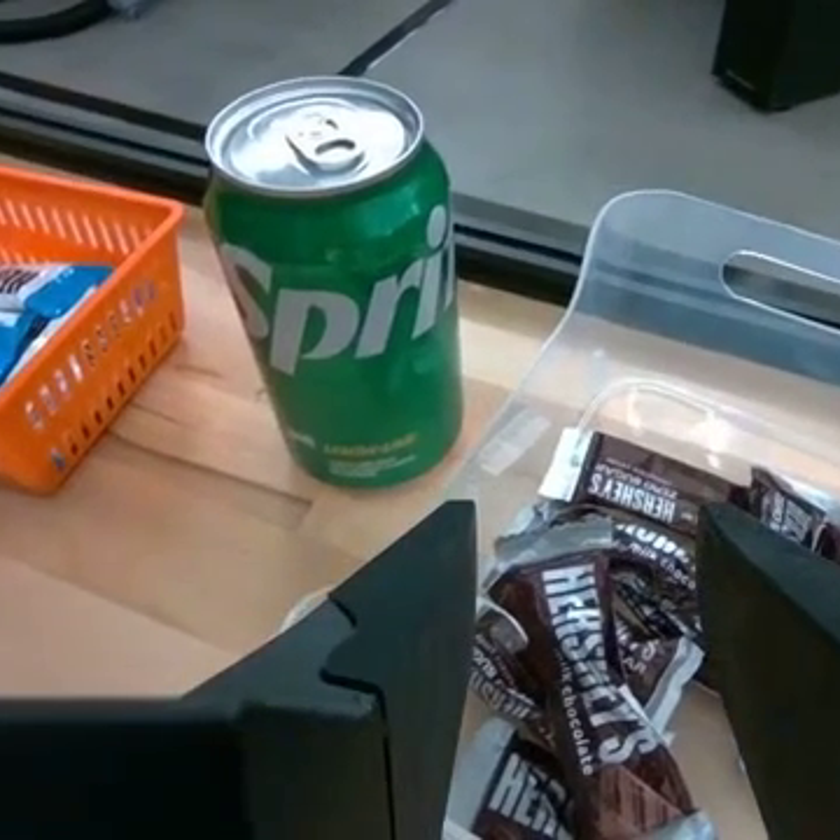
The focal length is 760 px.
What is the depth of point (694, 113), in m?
2.01
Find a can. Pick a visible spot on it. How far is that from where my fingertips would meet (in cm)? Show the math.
Where the fingertips would meet: pixel (608, 546), depth ≈ 10.9 cm
Can: pixel (327, 199), depth ≈ 17.9 cm
Ahead = object depth - fingertip depth = 17.9 - 10.9 = 7.0 cm
Right of the fingertips ≈ -5.9 cm
Down from the fingertips ≈ -7.0 cm
Total distance = sqrt(ahead^2 + right^2 + down^2) = sqrt(7.0^2 + (-5.9)^2 + (-7.0)^2) = 11.5 cm
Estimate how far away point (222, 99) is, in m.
2.02
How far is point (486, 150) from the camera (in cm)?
188.8
